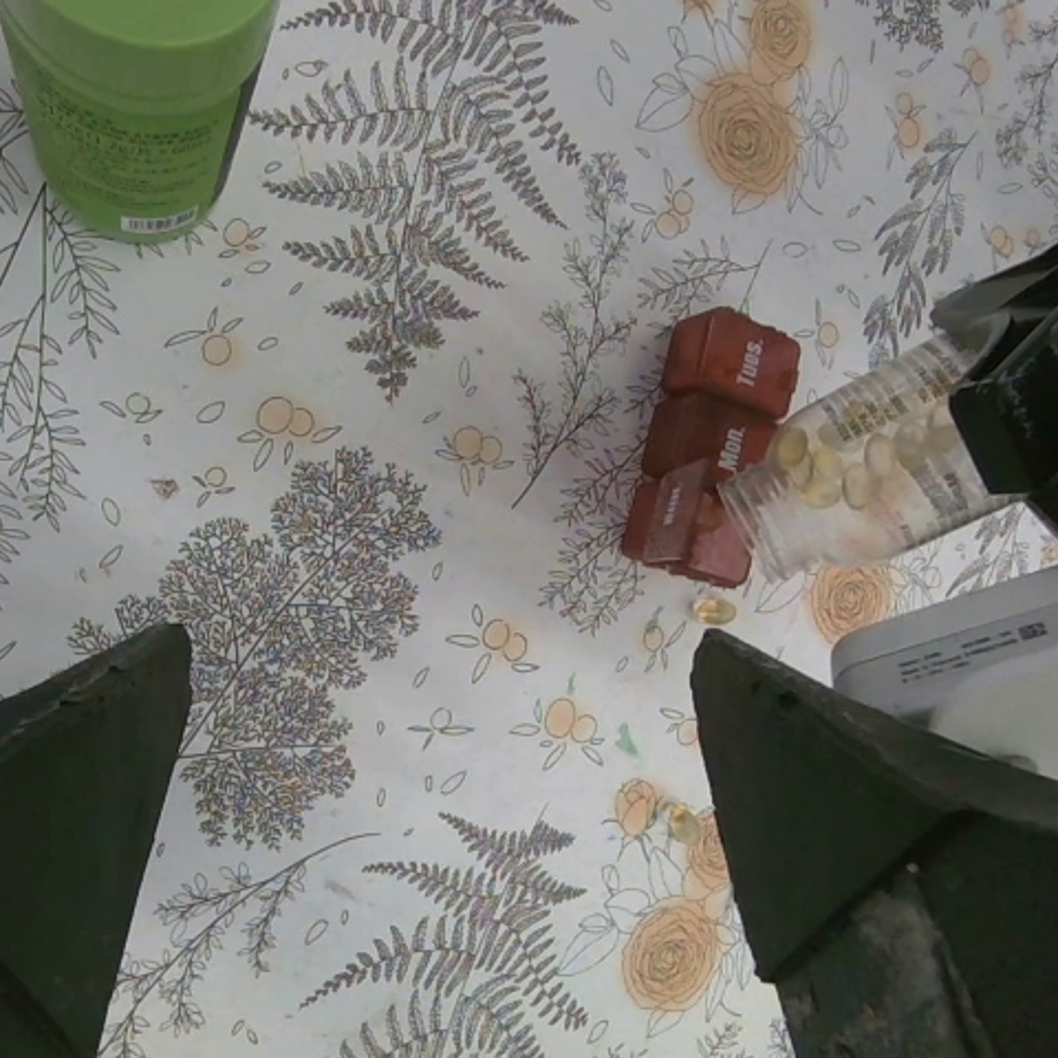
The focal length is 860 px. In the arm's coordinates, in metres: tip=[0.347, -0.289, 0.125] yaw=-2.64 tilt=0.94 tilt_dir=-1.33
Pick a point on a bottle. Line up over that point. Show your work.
Bottle: pixel (867, 474)
Spot straight below the gripper: (311, 610)
Gap right in the image ≈ 0.136 m
Gap up in the image ≈ 0.040 m
Image right, in the arm's axes = (cos(yaw), sin(yaw)) = (cos(-2.64), sin(-2.64)) = (-0.877, -0.481)
Image up, in the arm's axes = (-sin(yaw), cos(yaw)) = (0.481, -0.877)
Move = gap right × image right + gap up × image up = 0.136 × (-0.877, -0.481) + 0.040 × (0.481, -0.877) = (-0.100, -0.100) m
New position = tip + move = (0.347, -0.289) + (-0.100, -0.100) = (0.247, -0.389) m
Distance to move = √((-0.100)² + (-0.100)²) = 0.141 m
Lined up before the move (within 0.02 m)? 0.141 ≥ 0.02, so no
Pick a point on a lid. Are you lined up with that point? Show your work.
Lid: pixel (157, 49)
Spot straight below the gripper: (311, 610)
Gap right in the image ≈ -0.047 m
Gap up in the image ≈ 0.097 m
Image right, in the arm's axes = (cos(yaw), sin(yaw)) = (cos(-2.64), sin(-2.64)) = (-0.877, -0.481)
Image up, in the arm's axes = (-sin(yaw), cos(yaw)) = (0.481, -0.877)
Move = gap right × image right + gap up × image up = -0.047 × (-0.877, -0.481) + 0.097 × (0.481, -0.877) = (0.088, -0.062) m
New position = tip + move = (0.347, -0.289) + (0.088, -0.062) = (0.435, -0.351) m
Distance to move = √(0.088² + (-0.062)²) = 0.108 m
Lined up (within 0.02 m)? 0.108 ≥ 0.02, so no
